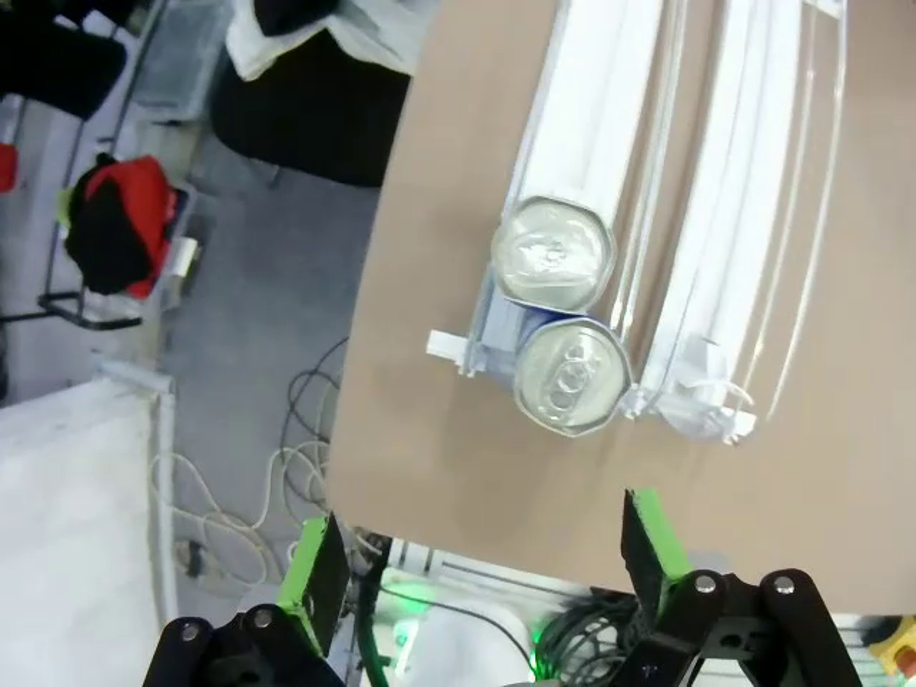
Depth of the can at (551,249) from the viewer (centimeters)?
The can at (551,249) sits about 21.0cm away.
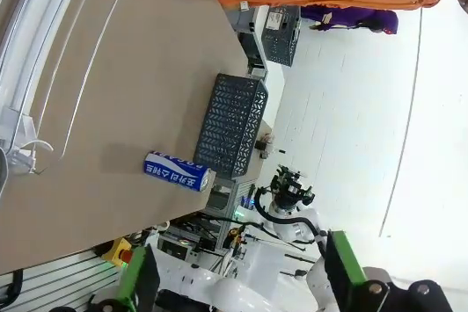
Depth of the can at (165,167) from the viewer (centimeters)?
The can at (165,167) sits about 63.4cm away.
